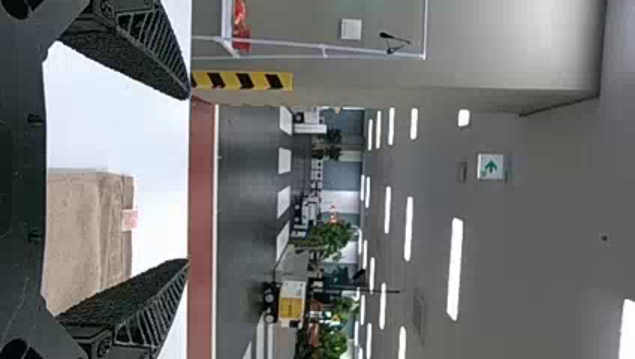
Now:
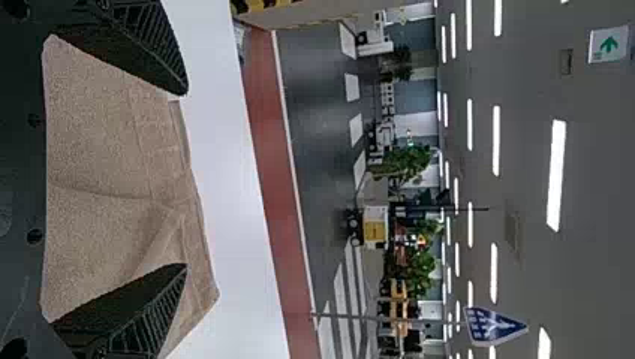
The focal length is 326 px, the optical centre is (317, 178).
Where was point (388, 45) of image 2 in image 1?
[322, 127]
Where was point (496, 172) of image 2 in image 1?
[407, 258]
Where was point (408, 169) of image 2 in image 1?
[329, 245]
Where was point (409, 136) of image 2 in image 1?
[333, 213]
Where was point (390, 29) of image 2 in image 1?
[325, 113]
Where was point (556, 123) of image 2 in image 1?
[455, 221]
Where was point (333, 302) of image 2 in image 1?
out of view
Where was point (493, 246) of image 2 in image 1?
[402, 329]
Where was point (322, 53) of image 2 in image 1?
[260, 125]
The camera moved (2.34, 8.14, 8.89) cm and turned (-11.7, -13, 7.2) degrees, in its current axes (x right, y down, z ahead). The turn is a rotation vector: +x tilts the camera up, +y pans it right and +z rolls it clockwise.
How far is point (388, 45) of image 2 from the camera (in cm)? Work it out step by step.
Match in image 1: (322, 127)
Lens distortion: small
With the camera's turn undone = (322, 127) rotated by (11.7, 13, -7.2) degrees = (388, 48)
Parallax in y = 48 - 45 = 3 px, too small to triangulate
Depth by eye: about 858.8 cm
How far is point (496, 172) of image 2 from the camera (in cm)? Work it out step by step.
Match in image 1: (407, 258)
Lens distortion: small
With the camera's turn undone = (407, 258) rotated by (11.7, 13, -7.2) degrees = (496, 177)
Parallax in y = 177 - 172 = 5 px, too small to triangulate
Depth by eye: about 598.0 cm
